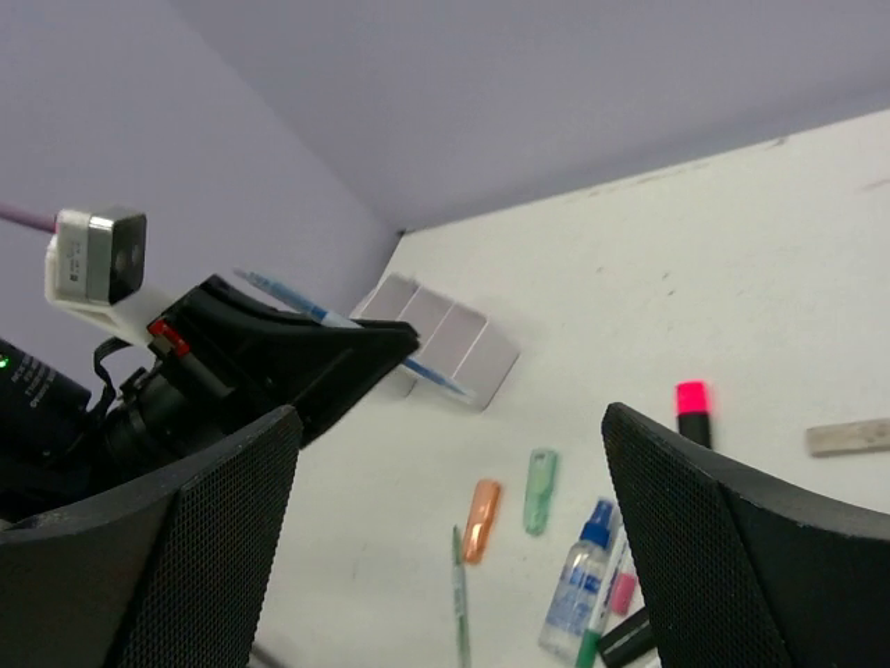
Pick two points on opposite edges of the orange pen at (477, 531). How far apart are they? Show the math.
Physical size ≈ 8.2 cm
Opposite edges: (470, 562), (490, 481)
Size in pixels = √((490 - 470)² + (562 - 481)²) = 83 px
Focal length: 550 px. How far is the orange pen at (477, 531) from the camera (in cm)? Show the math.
Distance from the camera = focal length × physical size / size in pixels = 550 × 8.2 / 83 = 54.3 cm
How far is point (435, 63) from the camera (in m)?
0.73
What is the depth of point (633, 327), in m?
0.58
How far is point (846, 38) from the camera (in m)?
0.53
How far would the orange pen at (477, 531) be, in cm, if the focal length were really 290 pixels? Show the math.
Distance from the camera = focal length × physical size / size in pixels = 290 × 8.2 / 83 = 28.7 cm
